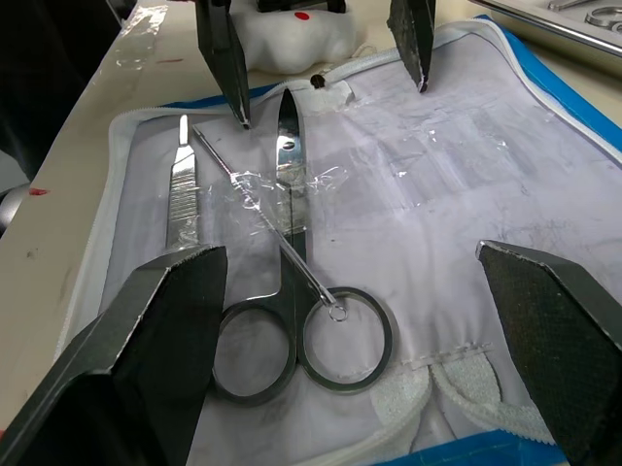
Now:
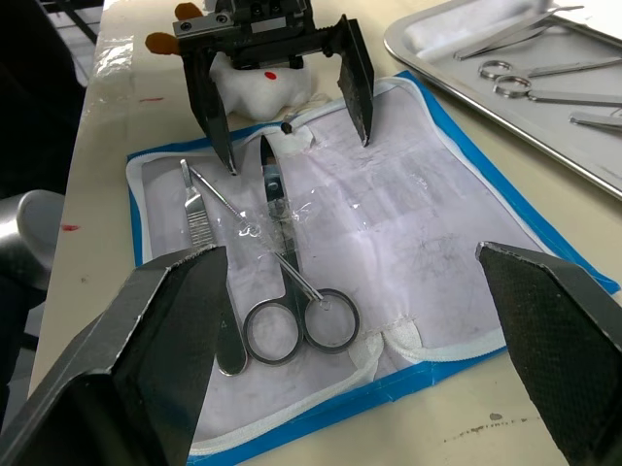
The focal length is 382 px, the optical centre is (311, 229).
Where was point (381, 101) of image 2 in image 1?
[446, 51]
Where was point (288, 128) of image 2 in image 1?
[319, 81]
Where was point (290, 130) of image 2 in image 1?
[322, 84]
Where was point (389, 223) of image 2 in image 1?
[450, 201]
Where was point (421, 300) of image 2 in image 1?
[500, 319]
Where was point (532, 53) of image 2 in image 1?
out of view
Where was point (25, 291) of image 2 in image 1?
hidden
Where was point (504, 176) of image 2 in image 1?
out of view
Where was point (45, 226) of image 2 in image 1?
hidden
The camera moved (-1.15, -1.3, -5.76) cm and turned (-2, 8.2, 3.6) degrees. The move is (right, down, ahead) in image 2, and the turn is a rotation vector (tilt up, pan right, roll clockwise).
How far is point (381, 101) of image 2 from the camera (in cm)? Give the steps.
Match in image 1: (446, 51)
Lens distortion: small
With the camera's turn undone = (446, 51) rotated by (2, -8.2, -3.6) degrees = (377, 35)
Disparity in y = 35 - 101 = -66 px
Pixels from centre = 35 - 229 = -194 px
Depth = (focal length * move down - pixels from centre * move ahead) / disparity = (382 * (-1.3) - (-194) * (-5.76)) / (-66) = (-496.6 - 1117.44) / (-66) = -1614.04 / (-66) = 24.5 cm
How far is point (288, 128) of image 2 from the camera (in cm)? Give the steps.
Match in image 1: (319, 81)
Lens distortion: small
With the camera's turn undone = (319, 81) rotated by (2, -8.2, -3.6) degrees = (254, 66)
Disparity in y = 66 - 128 = -62 px
Pixels from centre = 66 - 229 = -163 px
Depth = (focal length * move down - pixels from centre * move ahead) / disparity = (382 * (-1.3) - (-163) * (-5.76)) / (-62) = (-496.6 - 938.88) / (-62) = -1435.48 / (-62) = 23.2 cm
